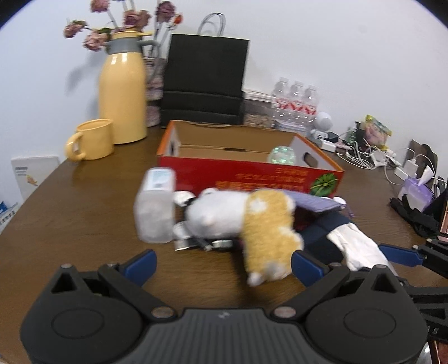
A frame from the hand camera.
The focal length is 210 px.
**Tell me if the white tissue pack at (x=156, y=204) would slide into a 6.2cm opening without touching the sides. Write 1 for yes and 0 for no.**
1

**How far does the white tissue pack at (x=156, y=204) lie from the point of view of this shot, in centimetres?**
21.8cm

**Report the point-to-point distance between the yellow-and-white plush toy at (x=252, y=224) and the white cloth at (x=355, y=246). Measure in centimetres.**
11.2cm

